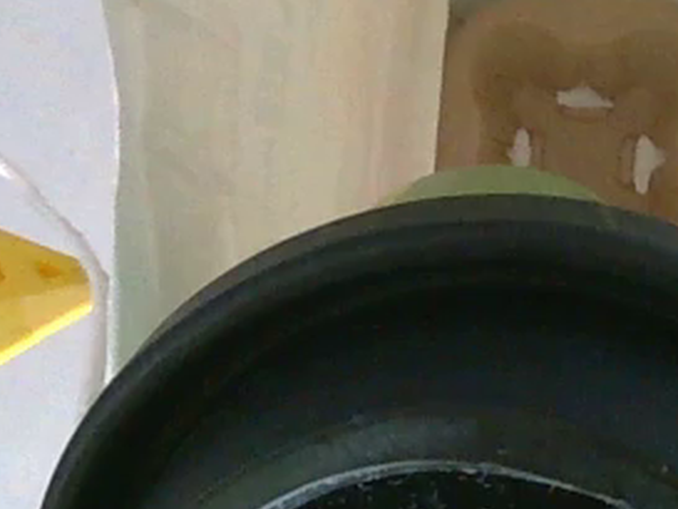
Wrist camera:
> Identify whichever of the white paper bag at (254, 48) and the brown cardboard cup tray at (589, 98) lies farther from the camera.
brown cardboard cup tray
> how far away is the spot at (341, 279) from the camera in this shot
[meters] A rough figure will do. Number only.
0.08
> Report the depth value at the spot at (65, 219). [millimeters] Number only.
444
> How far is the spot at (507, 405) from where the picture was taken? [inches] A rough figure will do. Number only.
3
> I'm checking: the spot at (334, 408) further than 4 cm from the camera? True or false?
True
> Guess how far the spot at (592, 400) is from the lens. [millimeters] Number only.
72
